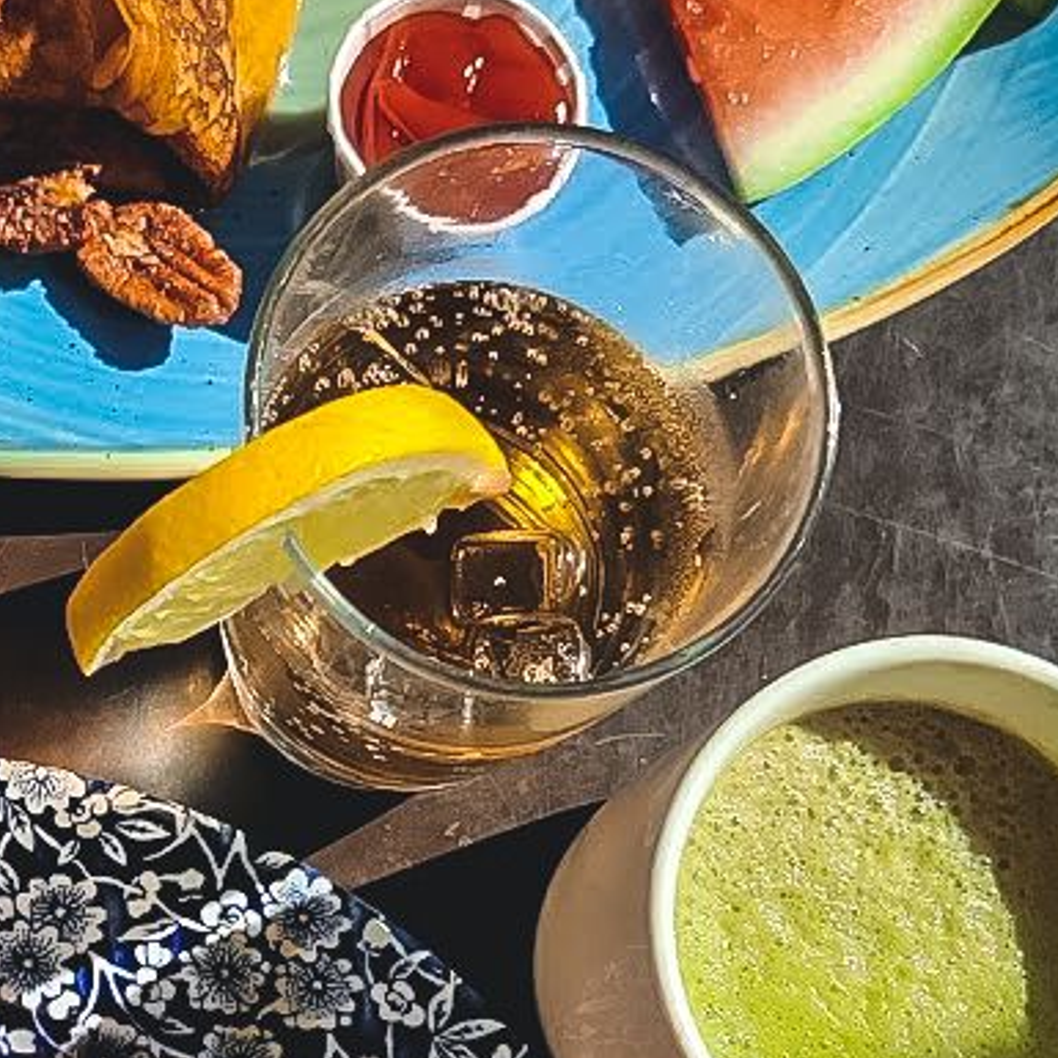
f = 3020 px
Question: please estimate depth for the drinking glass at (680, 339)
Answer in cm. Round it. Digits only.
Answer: 45

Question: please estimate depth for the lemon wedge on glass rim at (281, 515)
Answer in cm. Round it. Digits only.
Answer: 38

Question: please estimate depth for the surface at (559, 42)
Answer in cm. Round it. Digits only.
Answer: 49

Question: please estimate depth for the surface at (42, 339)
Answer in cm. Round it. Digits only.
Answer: 47

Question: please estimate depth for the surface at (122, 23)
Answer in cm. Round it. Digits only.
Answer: 46

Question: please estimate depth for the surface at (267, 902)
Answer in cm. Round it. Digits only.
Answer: 44

